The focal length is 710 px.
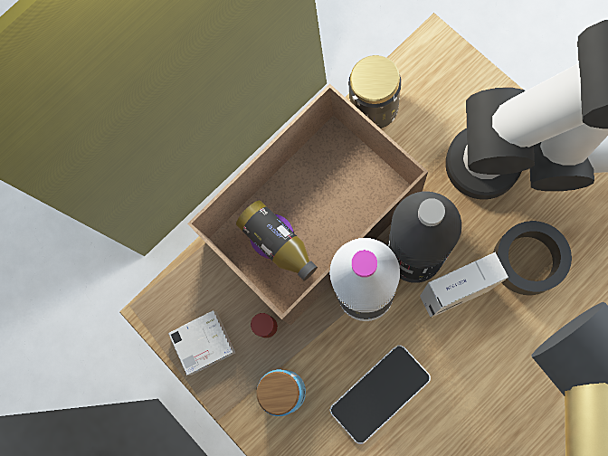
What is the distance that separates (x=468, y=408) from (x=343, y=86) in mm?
1269

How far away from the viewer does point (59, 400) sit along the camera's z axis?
2008 millimetres

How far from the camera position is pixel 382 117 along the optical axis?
1.116m

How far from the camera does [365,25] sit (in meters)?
2.158

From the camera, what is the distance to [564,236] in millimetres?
1063

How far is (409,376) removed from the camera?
108.0 centimetres

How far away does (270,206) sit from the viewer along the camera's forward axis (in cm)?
115.9

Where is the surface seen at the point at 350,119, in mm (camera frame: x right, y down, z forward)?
(74, -171, 1120)

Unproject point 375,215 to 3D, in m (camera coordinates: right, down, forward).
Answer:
(0.114, -0.020, 1.140)

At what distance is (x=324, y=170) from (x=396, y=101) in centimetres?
16.3

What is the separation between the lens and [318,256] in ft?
3.724

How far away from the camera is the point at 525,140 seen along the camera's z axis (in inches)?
36.50

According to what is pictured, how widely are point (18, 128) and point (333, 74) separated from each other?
3.756 feet

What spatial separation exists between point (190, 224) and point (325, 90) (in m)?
0.286

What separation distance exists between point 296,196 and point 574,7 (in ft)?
4.558

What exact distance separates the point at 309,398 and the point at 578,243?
48.1 centimetres

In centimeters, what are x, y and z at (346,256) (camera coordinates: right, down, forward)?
(5.1, 3.5, 86.7)

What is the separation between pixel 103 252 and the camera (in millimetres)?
2085
